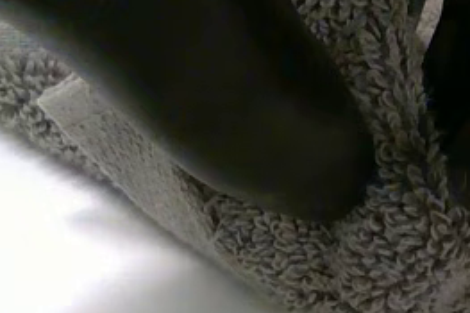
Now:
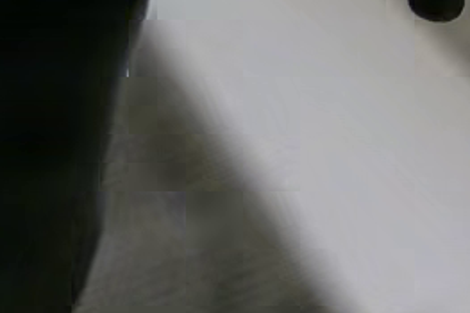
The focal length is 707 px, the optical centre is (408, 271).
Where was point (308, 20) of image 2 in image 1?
out of view
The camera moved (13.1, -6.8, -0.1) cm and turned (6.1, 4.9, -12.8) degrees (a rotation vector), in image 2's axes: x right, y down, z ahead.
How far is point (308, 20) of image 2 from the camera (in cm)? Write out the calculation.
Match in image 1: out of view, so can't triangulate
Depth by eye ~ 59.0 cm
